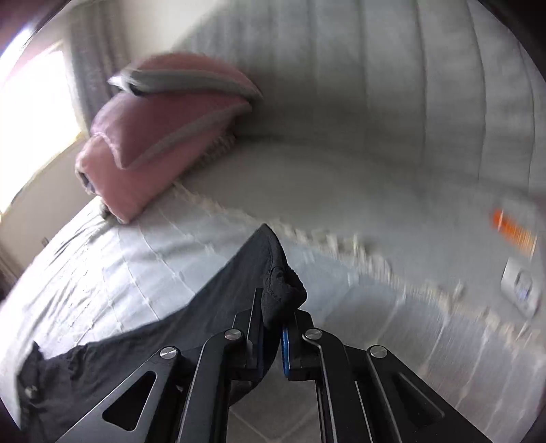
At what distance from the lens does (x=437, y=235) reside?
256 millimetres

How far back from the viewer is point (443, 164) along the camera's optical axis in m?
0.304

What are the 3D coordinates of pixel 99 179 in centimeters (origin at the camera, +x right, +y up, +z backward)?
(-47.3, 16.5, -41.5)

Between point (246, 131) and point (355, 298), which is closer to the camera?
point (355, 298)

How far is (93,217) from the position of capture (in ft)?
2.045

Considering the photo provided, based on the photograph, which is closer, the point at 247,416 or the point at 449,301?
the point at 247,416

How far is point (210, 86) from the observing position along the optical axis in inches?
17.41

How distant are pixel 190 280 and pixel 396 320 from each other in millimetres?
283

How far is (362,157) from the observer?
0.433 metres

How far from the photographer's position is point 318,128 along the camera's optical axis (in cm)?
46.9

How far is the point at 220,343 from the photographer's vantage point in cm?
6.8

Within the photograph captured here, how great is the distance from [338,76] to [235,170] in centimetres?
35.8

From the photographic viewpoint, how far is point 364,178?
391 mm

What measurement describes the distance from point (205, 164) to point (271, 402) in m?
0.661

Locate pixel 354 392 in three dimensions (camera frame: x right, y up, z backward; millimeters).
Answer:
(23, -43, -45)

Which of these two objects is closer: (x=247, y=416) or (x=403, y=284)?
(x=247, y=416)

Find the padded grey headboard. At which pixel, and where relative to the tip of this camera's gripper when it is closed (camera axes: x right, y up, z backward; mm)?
(392,85), offset (241, 348, -162)

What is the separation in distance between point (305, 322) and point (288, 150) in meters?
0.539
